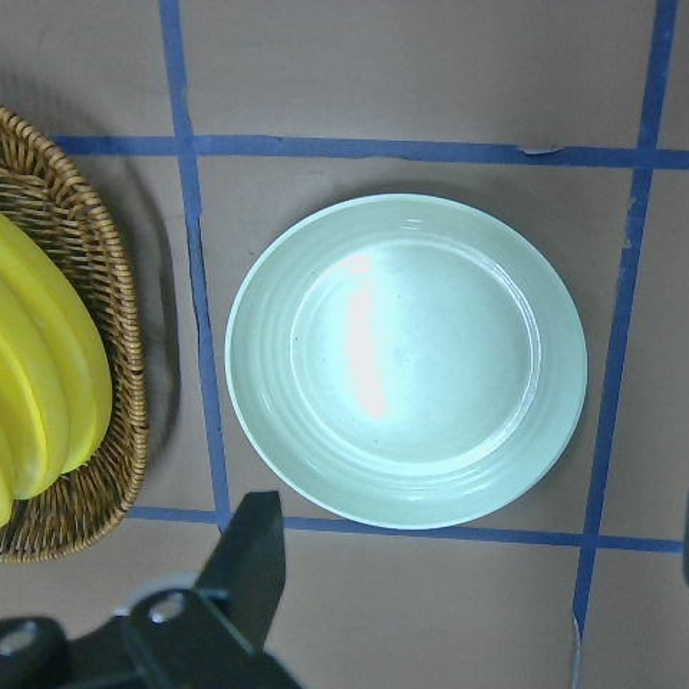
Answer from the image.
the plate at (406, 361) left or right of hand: Left.
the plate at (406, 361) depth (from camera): 15.0 in.
